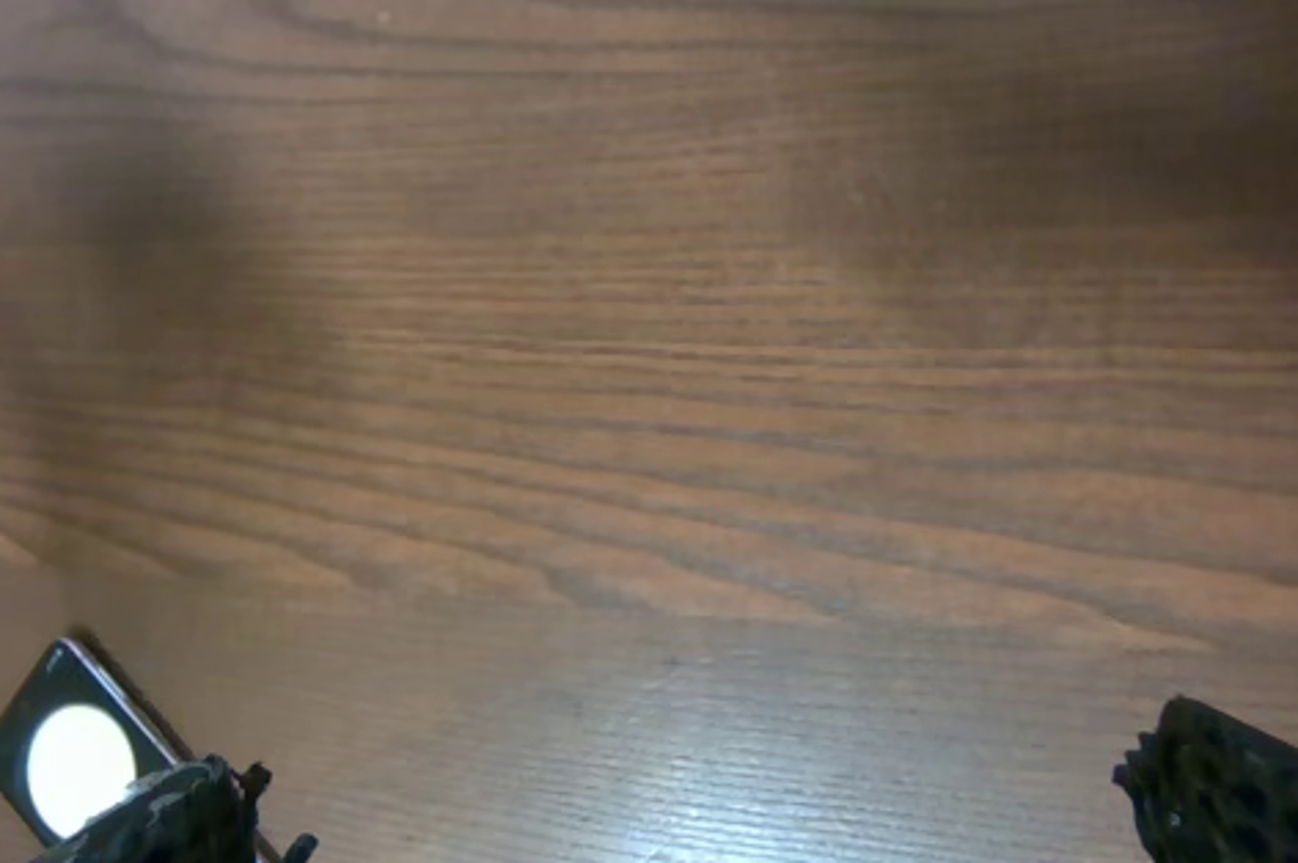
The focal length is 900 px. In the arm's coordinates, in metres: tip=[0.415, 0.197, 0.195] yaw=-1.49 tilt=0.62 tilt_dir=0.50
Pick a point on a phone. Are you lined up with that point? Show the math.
Phone: at (81, 737)
Going straight down, the gripper lands at: (838, 677)
Error right in the image ~ -0.304 m
Error up in the image ~ -0.034 m
Image right, in the arm's axes = (cos(yaw), sin(yaw)) = (cos(-1.49), sin(-1.49)) = (0.081, -0.997)
Image up, in the arm's axes = (-sin(yaw), cos(yaw)) = (0.997, 0.081)
Move = error right * image right + error up * image up = -0.304 * (0.081, -0.997) + (-0.034) * (0.997, 0.081) = (-0.059, 0.300) m
Goal = tip + move = (0.415, 0.197) + (-0.059, 0.300) = (0.356, 0.497) m
Distance to move = sqrt((-0.059)**2 + 0.300**2) = 0.306 m
Lined up (within 0.02 m)? 0.306 >= 0.02, so no
